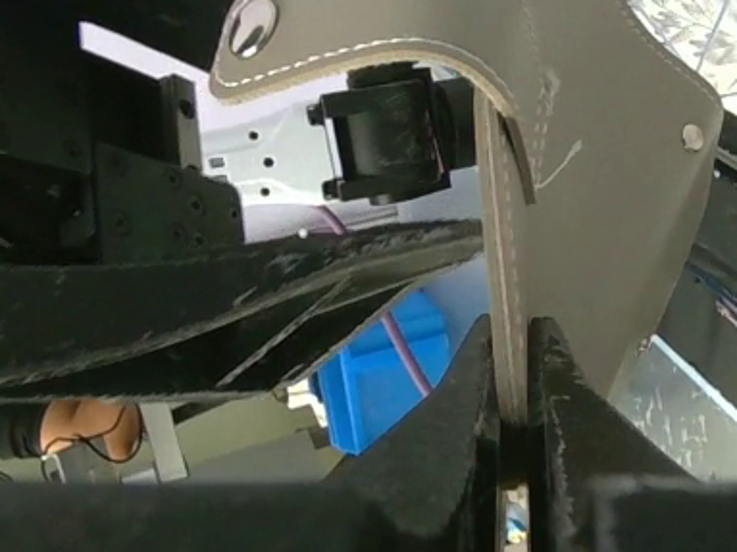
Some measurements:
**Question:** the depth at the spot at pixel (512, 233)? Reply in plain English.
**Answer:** The spot at pixel (512, 233) sits 11.9cm from the camera.

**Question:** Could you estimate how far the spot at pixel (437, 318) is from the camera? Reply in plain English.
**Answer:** The depth of the spot at pixel (437, 318) is 88.0cm.

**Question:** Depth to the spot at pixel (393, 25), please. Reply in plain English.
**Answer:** The estimated depth of the spot at pixel (393, 25) from the camera is 11.0cm.

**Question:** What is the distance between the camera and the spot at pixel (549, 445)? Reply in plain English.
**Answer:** The estimated depth of the spot at pixel (549, 445) from the camera is 8.6cm.

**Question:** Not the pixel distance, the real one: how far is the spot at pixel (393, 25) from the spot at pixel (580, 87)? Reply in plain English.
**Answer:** Straight-line distance, the spot at pixel (393, 25) to the spot at pixel (580, 87): 5.3cm.

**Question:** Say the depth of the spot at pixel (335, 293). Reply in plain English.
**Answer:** The photo places the spot at pixel (335, 293) at a depth of 19.7cm.

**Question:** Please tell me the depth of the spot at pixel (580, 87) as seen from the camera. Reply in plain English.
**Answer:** Measured from the camera, the spot at pixel (580, 87) is 15.0cm away.

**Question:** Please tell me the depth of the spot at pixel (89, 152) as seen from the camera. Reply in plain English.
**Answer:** Along the camera's viewing axis, the spot at pixel (89, 152) is 20.1cm out.

